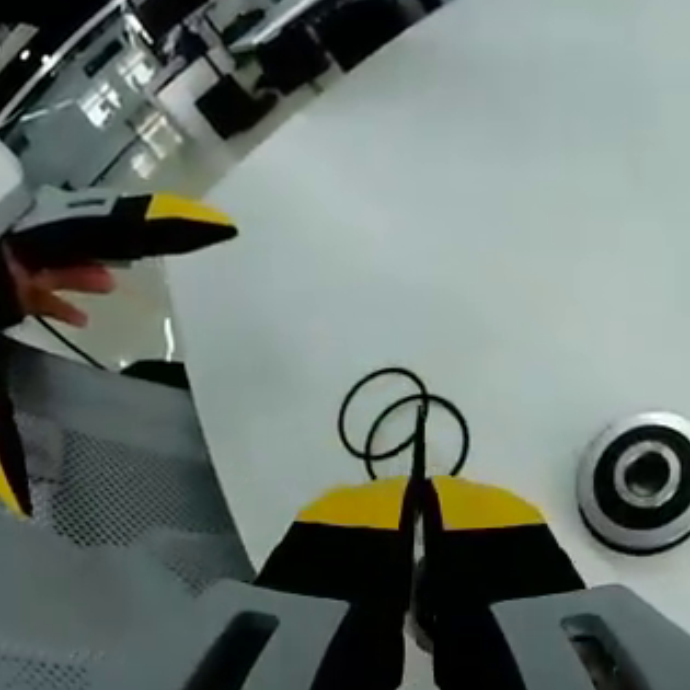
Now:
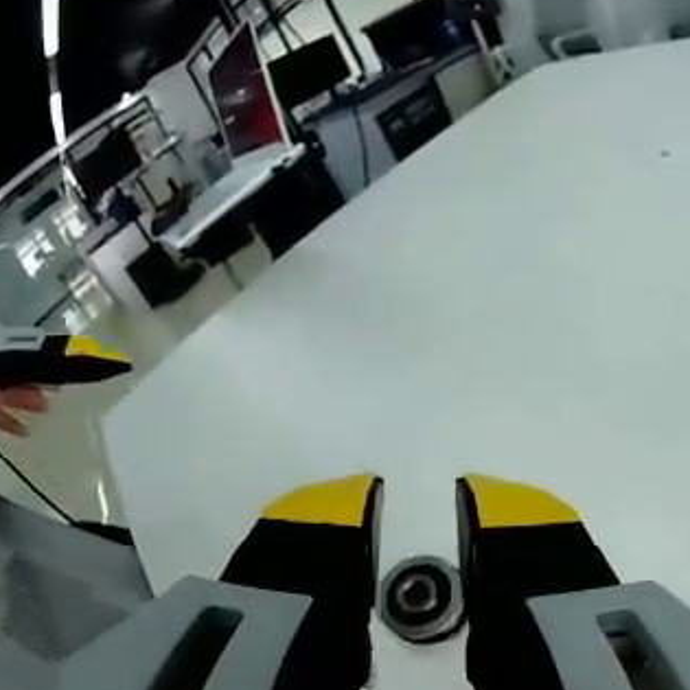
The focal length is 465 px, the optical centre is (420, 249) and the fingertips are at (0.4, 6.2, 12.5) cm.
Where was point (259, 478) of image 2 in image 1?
[325, 313]
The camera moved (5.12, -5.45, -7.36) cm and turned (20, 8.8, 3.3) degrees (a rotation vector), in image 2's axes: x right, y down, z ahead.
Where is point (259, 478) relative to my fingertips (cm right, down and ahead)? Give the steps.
Match in image 1: (325, 313)
Lens distortion: too large to triangulate
Depth by eye ≈ 28.6 cm
Right of the camera ≈ -11.4 cm
Down from the camera ≈ 16.2 cm
Offset = (right, down, depth) - fingertips = (-11.4, 16.2, 28.6) - (0.4, 6.2, 12.5) = (-11.8, 10.0, 16.1) cm
Between the fingers? no
